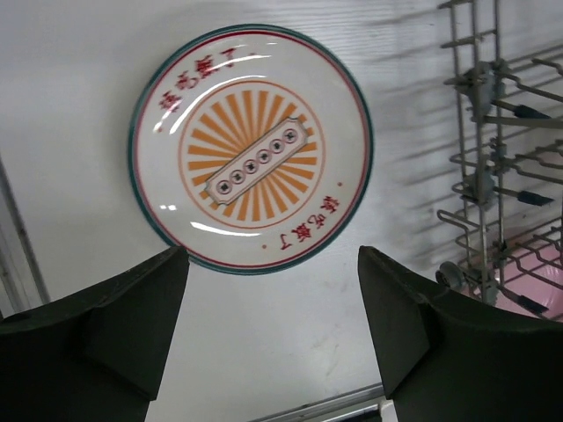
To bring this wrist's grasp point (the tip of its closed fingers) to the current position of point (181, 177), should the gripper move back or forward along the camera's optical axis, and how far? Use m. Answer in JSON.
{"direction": "forward", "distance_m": 0.125}

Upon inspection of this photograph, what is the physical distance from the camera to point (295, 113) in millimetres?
285

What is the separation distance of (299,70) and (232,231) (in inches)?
5.68

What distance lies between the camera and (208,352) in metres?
0.36

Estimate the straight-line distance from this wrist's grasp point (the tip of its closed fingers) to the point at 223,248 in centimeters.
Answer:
15.8

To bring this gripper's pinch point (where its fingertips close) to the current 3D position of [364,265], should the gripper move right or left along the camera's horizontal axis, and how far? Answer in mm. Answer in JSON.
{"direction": "right", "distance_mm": 38}

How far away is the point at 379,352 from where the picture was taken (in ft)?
0.39

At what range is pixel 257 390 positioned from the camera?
0.40 m

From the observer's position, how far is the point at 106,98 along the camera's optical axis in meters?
0.26

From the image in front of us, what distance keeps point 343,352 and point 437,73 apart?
0.32 meters

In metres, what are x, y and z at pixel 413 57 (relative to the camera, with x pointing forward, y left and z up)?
(0.312, -0.119, 0.145)

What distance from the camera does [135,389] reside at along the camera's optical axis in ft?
0.32

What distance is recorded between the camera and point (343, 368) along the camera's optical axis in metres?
0.43

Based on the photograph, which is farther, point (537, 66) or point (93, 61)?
point (537, 66)

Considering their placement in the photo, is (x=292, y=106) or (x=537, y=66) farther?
(x=537, y=66)

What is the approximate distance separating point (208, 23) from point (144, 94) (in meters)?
0.07

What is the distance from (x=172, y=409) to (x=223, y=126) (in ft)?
1.01

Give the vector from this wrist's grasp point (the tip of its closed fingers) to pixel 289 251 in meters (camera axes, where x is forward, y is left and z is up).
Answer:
(0.166, -0.011, -0.016)

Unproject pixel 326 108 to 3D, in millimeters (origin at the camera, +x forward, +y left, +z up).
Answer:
(289, -36, 90)

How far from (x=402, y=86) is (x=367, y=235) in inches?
5.91

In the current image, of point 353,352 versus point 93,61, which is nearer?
point 93,61

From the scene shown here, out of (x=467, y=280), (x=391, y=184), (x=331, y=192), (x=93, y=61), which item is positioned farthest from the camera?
(x=467, y=280)

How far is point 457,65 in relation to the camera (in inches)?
12.89

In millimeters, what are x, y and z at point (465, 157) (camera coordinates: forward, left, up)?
(366, -195, 62)

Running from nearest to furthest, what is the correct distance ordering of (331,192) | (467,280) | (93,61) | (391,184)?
(93,61), (331,192), (391,184), (467,280)

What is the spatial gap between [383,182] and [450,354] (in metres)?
0.30

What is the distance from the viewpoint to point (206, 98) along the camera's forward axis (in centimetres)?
26.1
